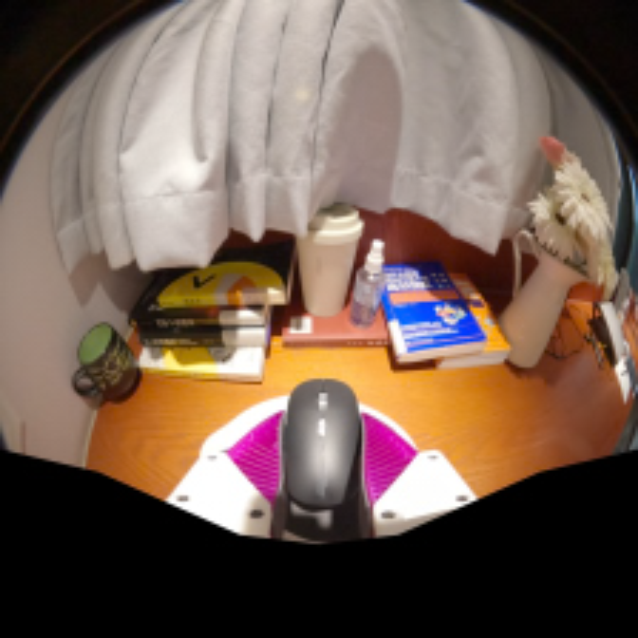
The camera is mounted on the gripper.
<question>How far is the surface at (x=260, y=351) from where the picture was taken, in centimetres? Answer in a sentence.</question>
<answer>I'd say 33.9 centimetres.</answer>
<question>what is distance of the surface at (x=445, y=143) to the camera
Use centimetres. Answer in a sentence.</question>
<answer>Its depth is about 25.9 centimetres.</answer>
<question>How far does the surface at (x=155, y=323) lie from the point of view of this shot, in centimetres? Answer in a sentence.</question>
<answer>I'd estimate 32.8 centimetres.</answer>
